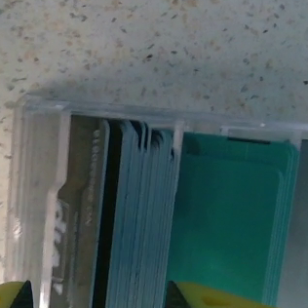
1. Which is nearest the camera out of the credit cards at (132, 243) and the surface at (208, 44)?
credit cards at (132, 243)
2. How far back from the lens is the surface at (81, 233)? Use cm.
10.6
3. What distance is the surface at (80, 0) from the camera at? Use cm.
15.0
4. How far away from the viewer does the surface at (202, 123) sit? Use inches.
6.6
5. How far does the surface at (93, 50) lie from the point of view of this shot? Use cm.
15.3
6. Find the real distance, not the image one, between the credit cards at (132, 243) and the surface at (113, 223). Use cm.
0.8
